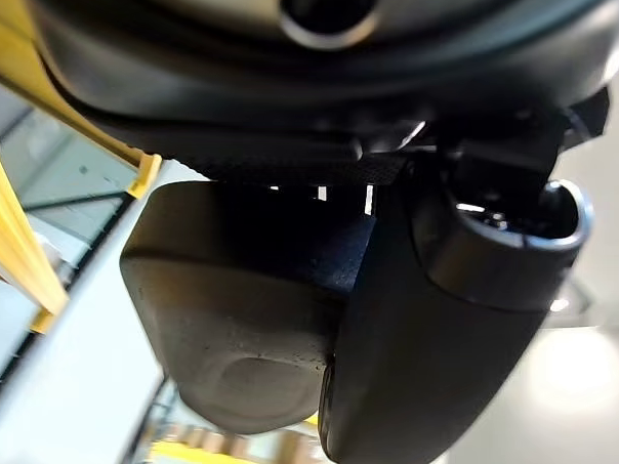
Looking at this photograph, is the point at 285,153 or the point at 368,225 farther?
the point at 368,225

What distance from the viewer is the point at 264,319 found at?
0.089 metres

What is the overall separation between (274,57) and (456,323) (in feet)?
0.183

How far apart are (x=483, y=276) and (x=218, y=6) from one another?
0.188 ft

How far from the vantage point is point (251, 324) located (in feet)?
0.299

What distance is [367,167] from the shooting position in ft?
0.212

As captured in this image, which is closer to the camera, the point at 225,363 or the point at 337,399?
the point at 337,399

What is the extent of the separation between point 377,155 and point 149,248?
6.4cm

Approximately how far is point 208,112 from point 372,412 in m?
0.078

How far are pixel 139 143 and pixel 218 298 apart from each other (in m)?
0.045

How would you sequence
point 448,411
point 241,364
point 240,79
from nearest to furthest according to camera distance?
point 240,79, point 448,411, point 241,364

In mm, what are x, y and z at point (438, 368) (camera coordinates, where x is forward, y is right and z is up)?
(65, 28, -30)

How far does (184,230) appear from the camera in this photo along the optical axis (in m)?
0.087

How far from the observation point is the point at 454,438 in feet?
0.261

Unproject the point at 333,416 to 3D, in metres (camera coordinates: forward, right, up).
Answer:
(0.086, 0.007, -0.053)

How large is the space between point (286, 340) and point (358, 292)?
34 mm

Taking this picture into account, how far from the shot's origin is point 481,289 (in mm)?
54

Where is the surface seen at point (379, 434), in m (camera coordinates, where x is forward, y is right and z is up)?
(0.081, 0.019, -0.055)

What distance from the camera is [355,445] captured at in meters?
0.086

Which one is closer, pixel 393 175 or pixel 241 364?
pixel 393 175

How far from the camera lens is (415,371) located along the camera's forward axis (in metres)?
0.067

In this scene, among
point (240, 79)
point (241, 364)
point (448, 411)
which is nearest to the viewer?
point (240, 79)

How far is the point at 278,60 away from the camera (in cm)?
4.6
